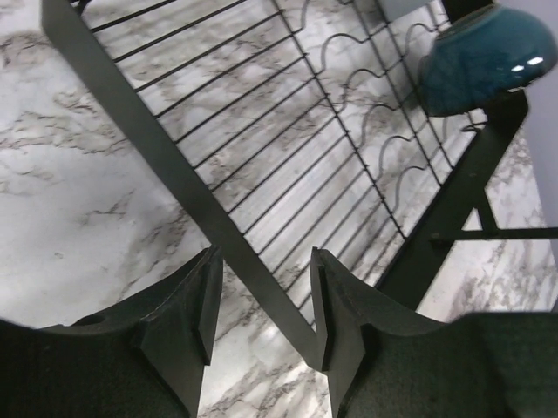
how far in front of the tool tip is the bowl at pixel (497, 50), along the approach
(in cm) 22.1 centimeters.
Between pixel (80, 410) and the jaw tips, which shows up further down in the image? Pixel (80, 410).
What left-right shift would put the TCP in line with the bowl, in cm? 19.8 centimeters to the right.
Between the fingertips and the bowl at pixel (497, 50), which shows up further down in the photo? The fingertips.
